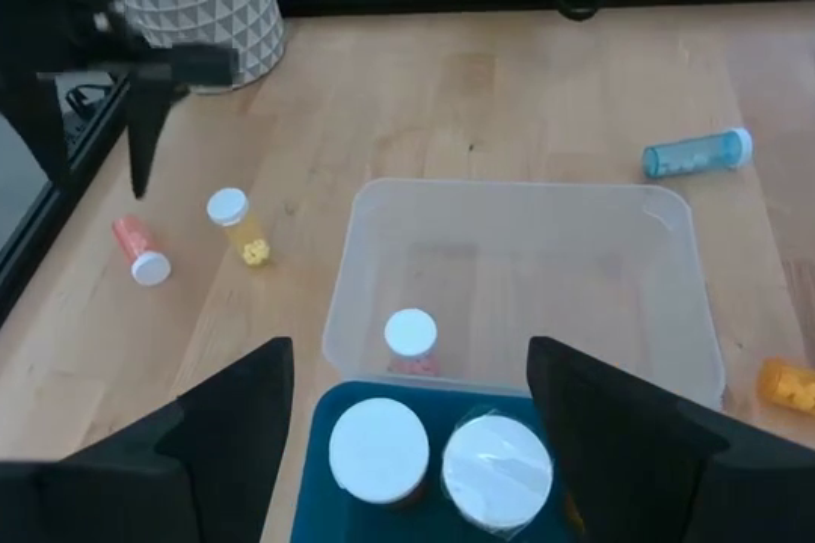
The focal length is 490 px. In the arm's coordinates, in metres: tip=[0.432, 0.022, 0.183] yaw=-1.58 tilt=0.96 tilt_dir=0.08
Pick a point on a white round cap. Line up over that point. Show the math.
White round cap: at (381, 442)
Going straight down, the gripper lands at: (433, 494)
Offset right in the picture ≈ -0.020 m
Offset up in the picture ≈ 0.016 m
Picture right, in the arm's axes = (cos(yaw), sin(yaw)) = (cos(-1.58), sin(-1.58)) = (-0.009, -1.000)
Picture up, in the arm's axes = (-sin(yaw), cos(yaw)) = (1.000, -0.009)
Move = offset right × picture right + offset up × picture up = -0.020 × (-0.009, -1.000) + 0.016 × (1.000, -0.009) = (0.016, 0.020) m
New position = tip + move = (0.432, 0.022) + (0.016, 0.020) = (0.448, 0.042) m
Distance to move = √(0.016² + 0.020²) = 0.026 m
Already lined up (within 0.02 m)? 0.026 ≥ 0.02, so no
